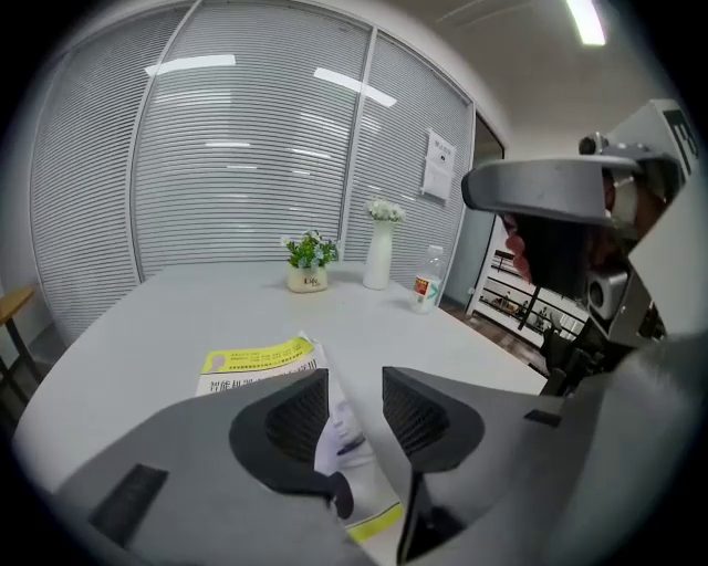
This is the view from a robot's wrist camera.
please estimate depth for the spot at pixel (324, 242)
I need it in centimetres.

49.4 centimetres

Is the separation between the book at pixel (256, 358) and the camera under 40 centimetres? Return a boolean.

True

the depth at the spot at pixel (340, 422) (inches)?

6.1 inches

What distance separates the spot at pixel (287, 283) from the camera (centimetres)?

55.4 centimetres

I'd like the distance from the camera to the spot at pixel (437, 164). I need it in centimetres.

101.5 centimetres

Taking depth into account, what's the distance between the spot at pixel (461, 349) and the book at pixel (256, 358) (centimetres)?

39.2 centimetres

